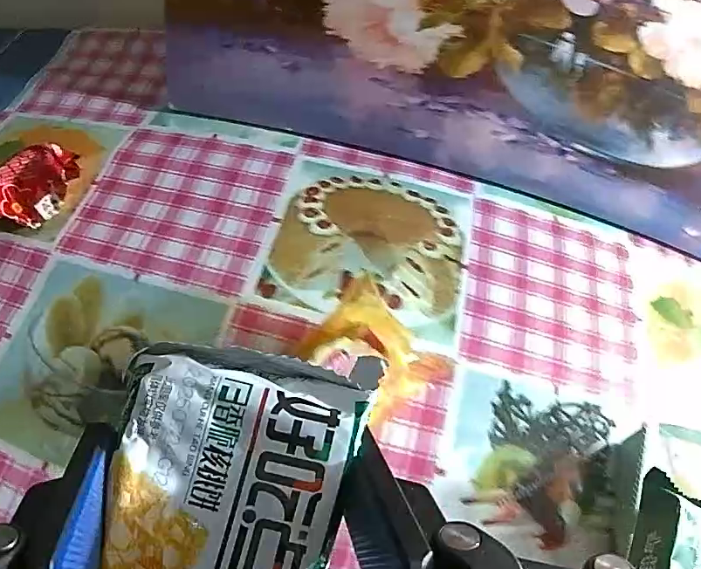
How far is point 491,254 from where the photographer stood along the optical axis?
1.080 ft

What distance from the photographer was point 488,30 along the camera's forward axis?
0.30m

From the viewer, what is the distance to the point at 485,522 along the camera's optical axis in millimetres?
239

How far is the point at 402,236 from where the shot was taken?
0.33 metres

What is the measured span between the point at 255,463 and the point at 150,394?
1.02 inches

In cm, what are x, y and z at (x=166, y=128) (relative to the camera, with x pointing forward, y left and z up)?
(36.6, 13.2, 11.7)

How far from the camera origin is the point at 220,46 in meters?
0.34

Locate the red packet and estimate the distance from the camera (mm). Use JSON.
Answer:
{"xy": [28, 187], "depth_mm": 284}

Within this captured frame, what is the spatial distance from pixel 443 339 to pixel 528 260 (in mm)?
87

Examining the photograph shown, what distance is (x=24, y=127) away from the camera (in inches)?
14.02

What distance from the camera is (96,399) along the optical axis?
24.7cm

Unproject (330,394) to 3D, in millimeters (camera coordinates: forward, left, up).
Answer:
(110, 4, -23)

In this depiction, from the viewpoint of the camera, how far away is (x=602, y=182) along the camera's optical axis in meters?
0.34

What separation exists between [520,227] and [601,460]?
15.7 cm

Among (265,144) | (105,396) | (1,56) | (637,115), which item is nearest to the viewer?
(105,396)

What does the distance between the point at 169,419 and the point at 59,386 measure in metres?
0.19

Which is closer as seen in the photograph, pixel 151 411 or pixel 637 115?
pixel 151 411

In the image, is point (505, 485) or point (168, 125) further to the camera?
point (168, 125)
